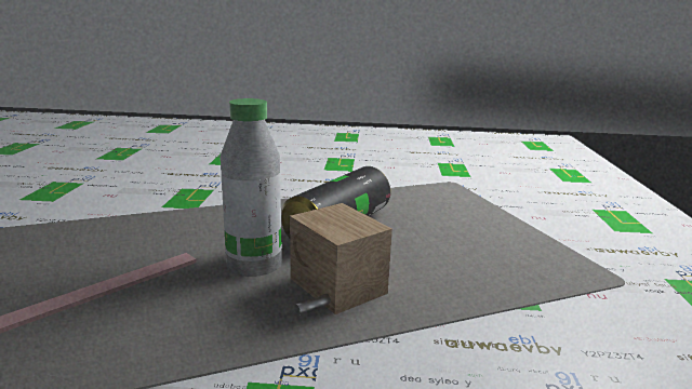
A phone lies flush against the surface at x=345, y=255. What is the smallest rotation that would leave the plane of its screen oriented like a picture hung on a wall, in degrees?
0
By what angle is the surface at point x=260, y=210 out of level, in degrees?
90
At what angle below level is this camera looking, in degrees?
20
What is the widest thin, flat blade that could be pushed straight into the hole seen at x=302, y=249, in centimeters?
3
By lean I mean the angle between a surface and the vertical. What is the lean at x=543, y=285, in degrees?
90
